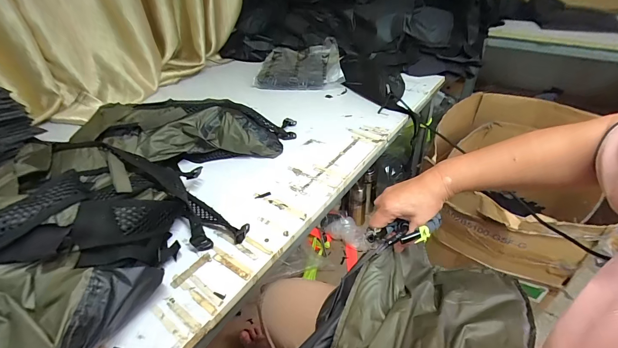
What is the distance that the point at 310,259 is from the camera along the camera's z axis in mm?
1036

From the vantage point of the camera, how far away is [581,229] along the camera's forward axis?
70.1 cm

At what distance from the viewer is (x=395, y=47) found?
3.548 feet

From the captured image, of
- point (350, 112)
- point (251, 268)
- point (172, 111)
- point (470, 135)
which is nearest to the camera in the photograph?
point (251, 268)

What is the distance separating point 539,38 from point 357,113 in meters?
1.160

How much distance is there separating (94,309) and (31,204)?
0.149 meters

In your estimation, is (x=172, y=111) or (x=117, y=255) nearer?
(x=117, y=255)

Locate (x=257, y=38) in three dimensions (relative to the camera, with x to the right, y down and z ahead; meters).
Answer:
(-0.209, -0.551, 1.219)

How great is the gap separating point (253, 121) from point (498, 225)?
26.71 inches

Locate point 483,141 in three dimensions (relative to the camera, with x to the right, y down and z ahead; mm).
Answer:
(712, -134, 1226)

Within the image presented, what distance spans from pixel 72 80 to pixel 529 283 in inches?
55.20

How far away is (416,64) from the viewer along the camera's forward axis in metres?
1.061

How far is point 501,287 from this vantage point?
0.428 meters

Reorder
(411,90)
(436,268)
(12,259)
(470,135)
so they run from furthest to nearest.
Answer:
(470,135)
(411,90)
(436,268)
(12,259)

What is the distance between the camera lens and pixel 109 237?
0.392 metres

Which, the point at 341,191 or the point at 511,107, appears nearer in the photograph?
the point at 341,191

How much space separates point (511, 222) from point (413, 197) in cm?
49.3

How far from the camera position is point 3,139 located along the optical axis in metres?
0.625

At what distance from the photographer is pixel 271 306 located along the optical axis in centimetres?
50.3

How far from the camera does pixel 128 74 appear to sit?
2.919 ft

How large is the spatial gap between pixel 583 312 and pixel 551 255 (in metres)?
0.681

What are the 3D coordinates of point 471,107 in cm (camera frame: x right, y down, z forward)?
(65.0, -26.5, 120.3)

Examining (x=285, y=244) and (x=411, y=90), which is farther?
(x=411, y=90)
